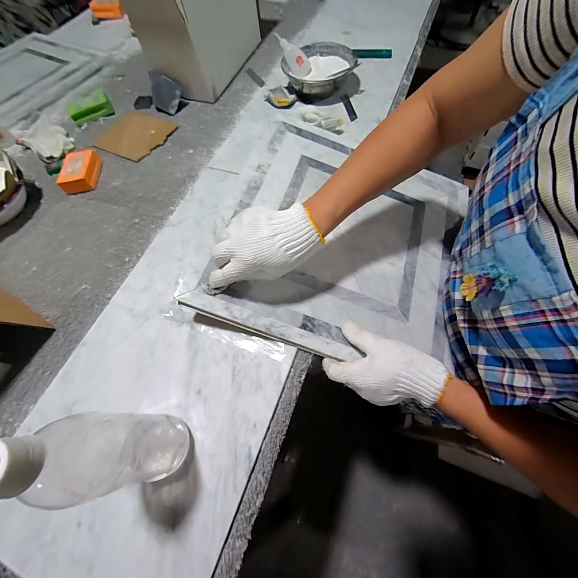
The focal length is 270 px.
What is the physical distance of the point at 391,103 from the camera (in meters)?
0.610

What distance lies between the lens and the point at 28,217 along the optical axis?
0.545 m

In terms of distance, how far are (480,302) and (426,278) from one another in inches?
7.65

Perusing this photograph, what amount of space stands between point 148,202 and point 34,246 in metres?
0.225

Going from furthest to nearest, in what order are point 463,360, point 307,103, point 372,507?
point 372,507, point 307,103, point 463,360

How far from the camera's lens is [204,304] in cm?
35.8

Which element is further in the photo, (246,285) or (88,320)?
(88,320)

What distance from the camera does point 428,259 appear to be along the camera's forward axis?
448 mm

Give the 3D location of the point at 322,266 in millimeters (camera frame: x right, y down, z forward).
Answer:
(51, -34, 406)

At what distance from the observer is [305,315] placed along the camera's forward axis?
0.372 metres

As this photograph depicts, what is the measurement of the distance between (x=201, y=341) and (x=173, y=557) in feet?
0.752

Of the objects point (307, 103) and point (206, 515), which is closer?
point (206, 515)

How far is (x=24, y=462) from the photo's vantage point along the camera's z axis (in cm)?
15.4

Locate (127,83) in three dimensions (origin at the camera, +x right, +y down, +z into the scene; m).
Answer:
(-0.460, -0.588, 0.769)

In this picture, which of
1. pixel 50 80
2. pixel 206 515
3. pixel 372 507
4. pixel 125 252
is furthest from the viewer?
pixel 372 507

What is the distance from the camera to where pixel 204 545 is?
28.4cm

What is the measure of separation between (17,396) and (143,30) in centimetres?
75.5

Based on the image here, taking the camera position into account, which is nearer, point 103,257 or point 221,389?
point 221,389

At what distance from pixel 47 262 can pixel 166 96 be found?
479 millimetres

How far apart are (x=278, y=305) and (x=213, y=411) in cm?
15.8

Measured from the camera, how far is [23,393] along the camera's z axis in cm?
38.4

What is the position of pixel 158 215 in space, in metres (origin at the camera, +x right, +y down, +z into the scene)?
(-0.249, -0.141, 0.515)

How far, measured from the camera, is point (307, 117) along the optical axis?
51.5cm
